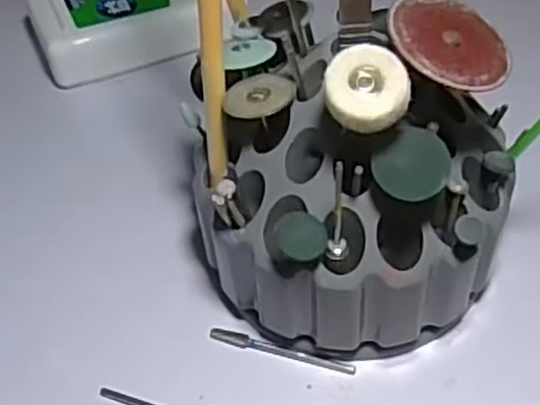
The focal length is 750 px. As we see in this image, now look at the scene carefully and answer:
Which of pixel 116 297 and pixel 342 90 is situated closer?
pixel 342 90

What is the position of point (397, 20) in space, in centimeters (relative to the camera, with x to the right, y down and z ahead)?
(3.3, -4.7, 19.4)

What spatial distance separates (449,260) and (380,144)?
0.135ft

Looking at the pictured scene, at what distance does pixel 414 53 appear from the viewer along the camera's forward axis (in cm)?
18.9

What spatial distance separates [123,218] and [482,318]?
0.466 ft

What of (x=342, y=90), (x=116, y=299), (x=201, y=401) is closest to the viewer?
(x=342, y=90)

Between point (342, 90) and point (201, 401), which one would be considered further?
point (201, 401)

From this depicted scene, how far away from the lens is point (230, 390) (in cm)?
24.1

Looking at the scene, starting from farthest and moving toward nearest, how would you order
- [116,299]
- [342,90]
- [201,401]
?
[116,299]
[201,401]
[342,90]

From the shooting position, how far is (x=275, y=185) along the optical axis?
0.718ft

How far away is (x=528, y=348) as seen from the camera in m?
0.24

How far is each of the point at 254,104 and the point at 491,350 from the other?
113 mm

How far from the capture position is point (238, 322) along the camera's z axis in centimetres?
25.6

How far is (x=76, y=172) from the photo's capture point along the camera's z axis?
12.65 inches

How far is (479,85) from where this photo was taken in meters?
0.19

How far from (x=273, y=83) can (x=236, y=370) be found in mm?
93

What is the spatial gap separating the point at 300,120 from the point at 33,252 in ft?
0.43

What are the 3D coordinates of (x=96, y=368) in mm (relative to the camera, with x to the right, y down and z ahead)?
(-56, 55, 250)

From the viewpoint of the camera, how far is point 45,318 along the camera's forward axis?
267 millimetres

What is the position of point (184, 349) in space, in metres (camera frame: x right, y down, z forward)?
(-0.028, 0.049, 0.252)

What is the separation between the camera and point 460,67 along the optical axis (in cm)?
19.1

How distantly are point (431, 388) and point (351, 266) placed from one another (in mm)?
56
